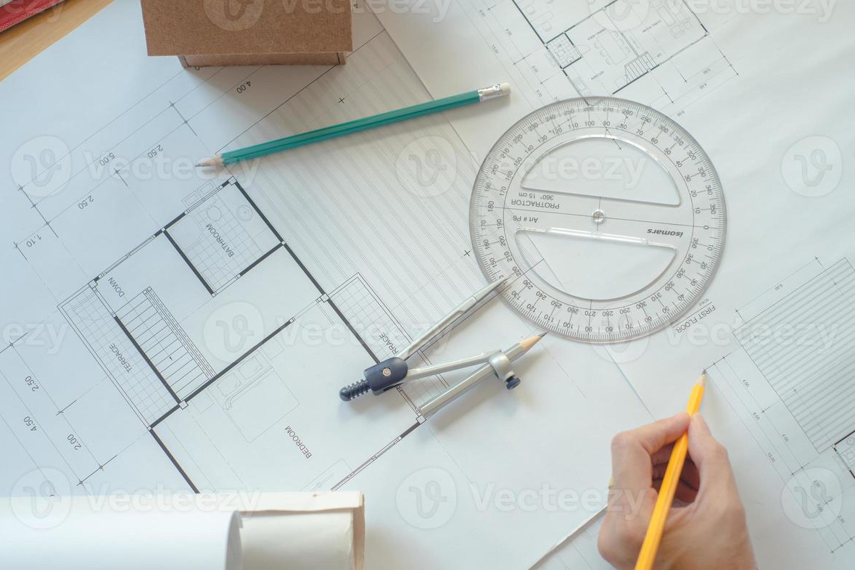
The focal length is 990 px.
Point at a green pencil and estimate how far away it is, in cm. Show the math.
Location: (356, 125)
Edge pixels: (199, 163), (507, 88)
Span in pixels = √((507 - 199)² + (163 - 88)²) = 317 px
True span ≈ 19.3 cm
Depth = focal length × true span / span in pixels = 990 × 19.3 / 317 = 60.3 cm
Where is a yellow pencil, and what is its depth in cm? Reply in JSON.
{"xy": [661, 511], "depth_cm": 53.1}
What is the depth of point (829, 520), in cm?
58.7
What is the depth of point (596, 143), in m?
0.605
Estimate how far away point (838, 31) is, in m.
0.607
